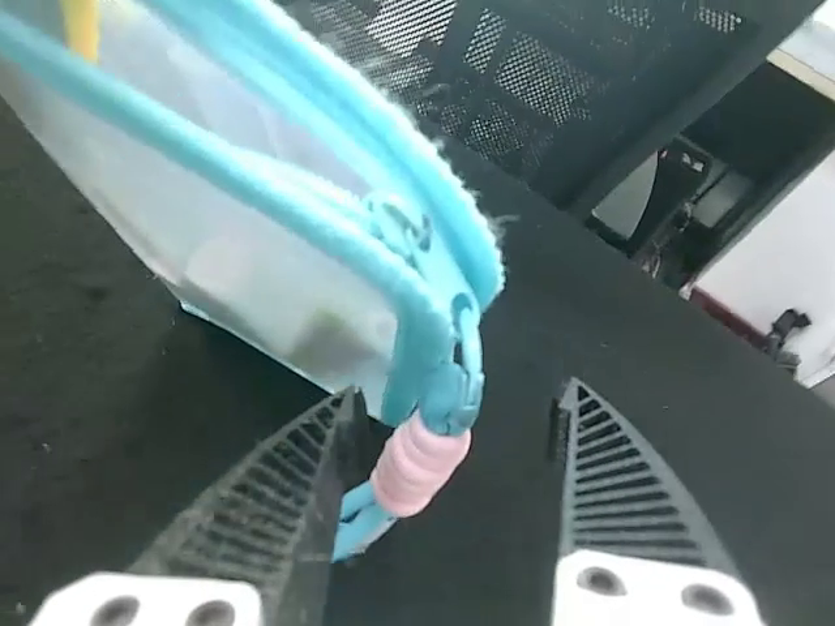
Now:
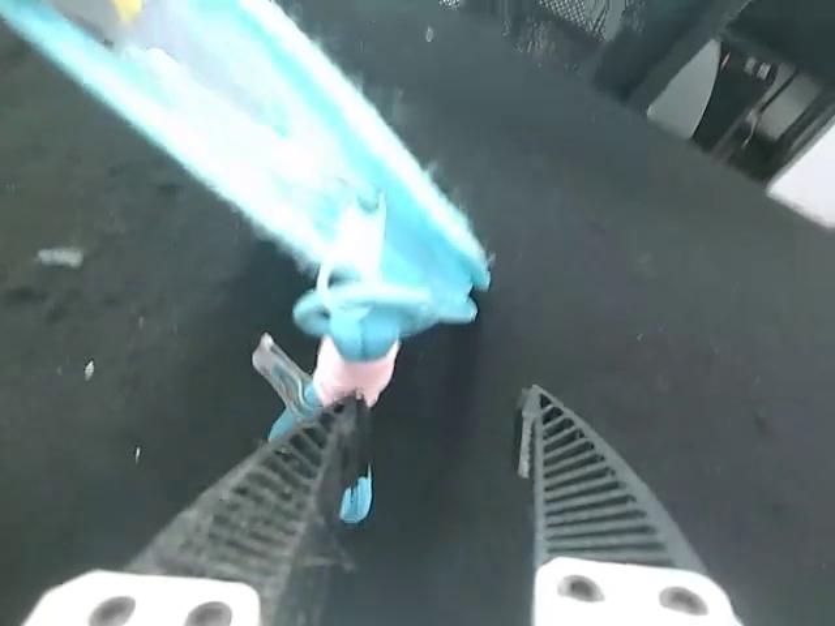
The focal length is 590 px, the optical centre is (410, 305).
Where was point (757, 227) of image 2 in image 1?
[693, 344]
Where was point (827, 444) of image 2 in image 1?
[761, 579]
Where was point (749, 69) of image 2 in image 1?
[687, 161]
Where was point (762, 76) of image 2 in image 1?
[698, 169]
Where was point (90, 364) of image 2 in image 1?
out of view
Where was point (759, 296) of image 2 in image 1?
[696, 418]
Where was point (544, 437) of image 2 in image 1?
on the gripper
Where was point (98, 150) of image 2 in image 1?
[22, 246]
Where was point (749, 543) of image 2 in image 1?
out of view
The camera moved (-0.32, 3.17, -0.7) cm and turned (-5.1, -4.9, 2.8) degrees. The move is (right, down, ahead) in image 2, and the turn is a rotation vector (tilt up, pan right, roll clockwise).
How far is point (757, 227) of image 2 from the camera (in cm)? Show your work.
Same point in image 1: (693, 344)
Lens distortion: small
With the camera's turn undone = (693, 344) rotated by (5.1, 4.9, -2.8) degrees = (758, 276)
Disparity in y = 276 - 227 = 49 px
Pixels from centre = 276 - 305 = -29 px
Depth = (focal length * move down - pixels from centre * move ahead) / disparity = (590 * 3.17 - (-29) * (-0.7)) / 49 = (1870.3 - 20.3) / 49 = 1850 / 49 = 37.8 cm
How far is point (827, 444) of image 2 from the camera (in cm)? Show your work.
Same point in image 1: (761, 579)
Lens distortion: small
With the camera's turn undone = (761, 579) rotated by (5.1, 4.9, -2.8) degrees = (831, 512)
Disparity in y = 512 - 444 = 68 px
Pixels from centre = 512 - 305 = 207 px
Depth = (focal length * move down - pixels from centre * move ahead) / disparity = (590 * 3.17 - 207 * (-0.7)) / 68 = (1870.3 - (-144.9)) / 68 = 2015.2 / 68 = 29.6 cm
